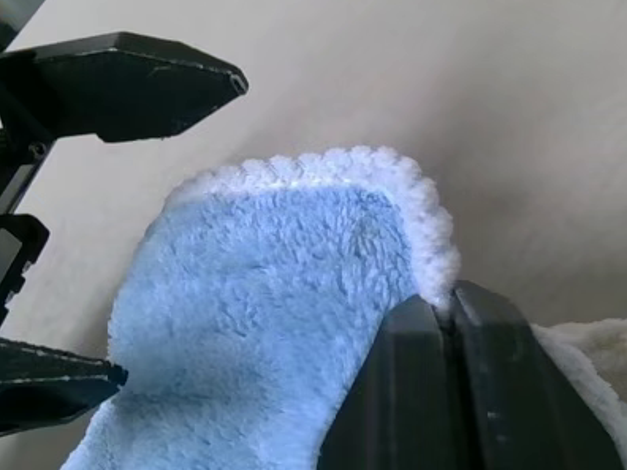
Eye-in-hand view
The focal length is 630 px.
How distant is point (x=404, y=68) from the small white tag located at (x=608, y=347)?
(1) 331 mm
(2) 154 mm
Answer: 2
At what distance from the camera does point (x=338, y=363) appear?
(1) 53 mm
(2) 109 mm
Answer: 2
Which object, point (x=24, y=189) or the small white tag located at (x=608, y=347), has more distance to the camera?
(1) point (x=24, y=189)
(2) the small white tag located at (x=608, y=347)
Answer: 1
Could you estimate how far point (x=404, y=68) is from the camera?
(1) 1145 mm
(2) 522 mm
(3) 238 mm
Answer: 3
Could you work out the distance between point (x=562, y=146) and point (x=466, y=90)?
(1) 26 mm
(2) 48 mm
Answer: 2
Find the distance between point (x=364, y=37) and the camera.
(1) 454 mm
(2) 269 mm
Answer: 2
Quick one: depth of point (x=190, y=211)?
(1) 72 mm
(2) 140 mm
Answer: 2
